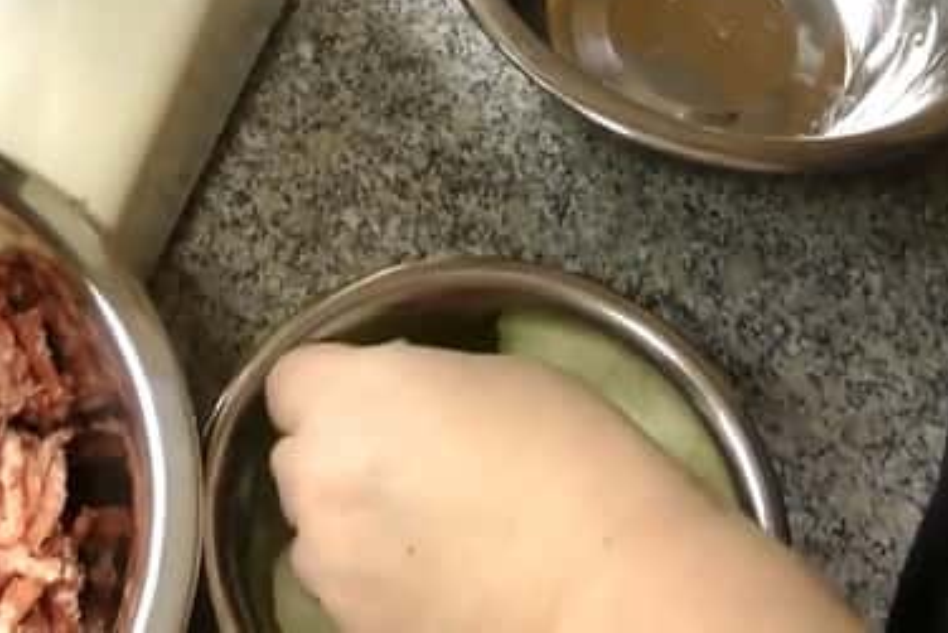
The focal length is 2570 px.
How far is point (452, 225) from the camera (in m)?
0.885
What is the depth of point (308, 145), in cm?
90.9
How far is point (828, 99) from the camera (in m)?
0.914
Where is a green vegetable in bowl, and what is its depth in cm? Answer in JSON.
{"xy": [621, 387], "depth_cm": 80.5}
